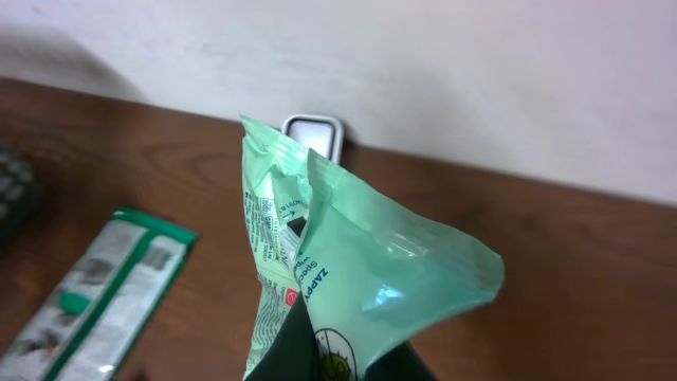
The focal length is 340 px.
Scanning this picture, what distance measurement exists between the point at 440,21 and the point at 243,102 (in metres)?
0.335

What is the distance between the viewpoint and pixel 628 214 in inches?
20.21

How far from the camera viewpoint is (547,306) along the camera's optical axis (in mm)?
444

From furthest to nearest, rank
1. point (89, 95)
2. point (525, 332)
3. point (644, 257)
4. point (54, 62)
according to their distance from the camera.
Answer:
point (89, 95) → point (54, 62) → point (644, 257) → point (525, 332)

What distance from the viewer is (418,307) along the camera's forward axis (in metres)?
0.071

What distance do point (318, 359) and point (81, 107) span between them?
773 mm

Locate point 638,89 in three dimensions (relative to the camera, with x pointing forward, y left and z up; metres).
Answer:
(0.386, -0.344, 0.113)

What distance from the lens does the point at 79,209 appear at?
0.527 m

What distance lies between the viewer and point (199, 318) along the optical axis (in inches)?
17.36

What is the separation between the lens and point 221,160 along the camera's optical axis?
575mm

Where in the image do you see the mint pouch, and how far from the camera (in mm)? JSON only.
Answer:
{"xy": [349, 266], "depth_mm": 78}

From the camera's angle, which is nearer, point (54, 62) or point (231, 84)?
point (231, 84)

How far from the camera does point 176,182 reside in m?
0.552

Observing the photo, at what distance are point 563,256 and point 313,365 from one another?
0.532 metres

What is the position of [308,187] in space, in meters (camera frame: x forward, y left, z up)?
(0.094, 0.007, 0.000)

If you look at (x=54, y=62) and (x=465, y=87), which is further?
(x=54, y=62)

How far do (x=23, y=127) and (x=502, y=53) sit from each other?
79.4 centimetres

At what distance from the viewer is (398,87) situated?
1.540 feet
